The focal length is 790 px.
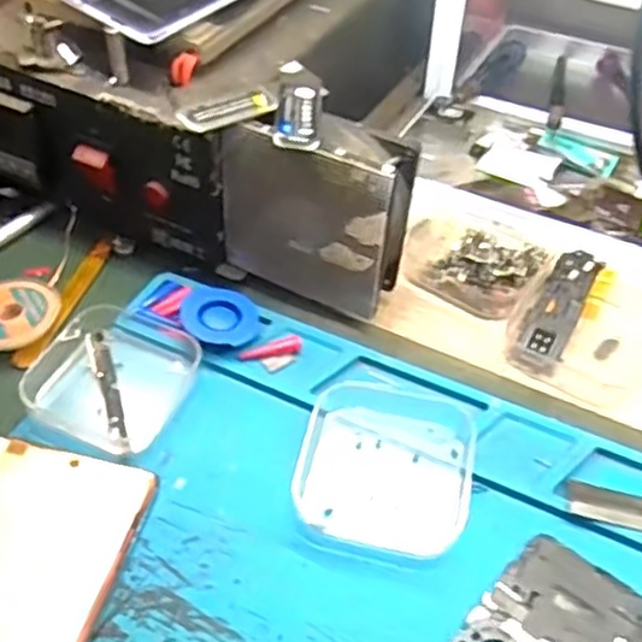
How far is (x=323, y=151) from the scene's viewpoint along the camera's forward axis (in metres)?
0.314

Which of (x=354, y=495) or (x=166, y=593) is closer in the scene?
(x=166, y=593)

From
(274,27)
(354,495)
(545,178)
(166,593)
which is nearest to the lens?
(166,593)

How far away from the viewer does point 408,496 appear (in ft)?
0.985

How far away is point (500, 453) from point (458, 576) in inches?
2.21

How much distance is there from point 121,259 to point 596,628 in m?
0.269

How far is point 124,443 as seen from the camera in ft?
1.022

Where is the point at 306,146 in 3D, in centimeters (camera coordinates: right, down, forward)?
(-0.6, -6.9, 31.2)

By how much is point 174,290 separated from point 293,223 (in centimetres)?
6.8

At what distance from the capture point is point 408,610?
0.271m

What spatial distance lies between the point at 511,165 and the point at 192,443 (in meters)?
0.251

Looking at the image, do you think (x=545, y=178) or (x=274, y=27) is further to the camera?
(x=545, y=178)

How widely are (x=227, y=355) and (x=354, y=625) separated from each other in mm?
127

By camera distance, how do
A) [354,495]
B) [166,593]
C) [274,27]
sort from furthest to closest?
[274,27] > [354,495] > [166,593]

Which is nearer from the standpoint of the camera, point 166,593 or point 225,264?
point 166,593

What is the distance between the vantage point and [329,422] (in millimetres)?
319

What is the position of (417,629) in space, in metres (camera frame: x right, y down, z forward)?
(0.032, 0.104, 0.266)

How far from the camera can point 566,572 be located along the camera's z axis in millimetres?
282

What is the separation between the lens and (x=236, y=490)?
0.998 feet

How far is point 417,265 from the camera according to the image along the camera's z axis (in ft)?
1.316

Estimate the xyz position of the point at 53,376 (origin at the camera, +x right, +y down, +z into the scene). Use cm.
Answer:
(-11.5, 2.4, 33.1)

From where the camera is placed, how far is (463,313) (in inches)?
14.86

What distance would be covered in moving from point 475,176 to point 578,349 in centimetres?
13.4
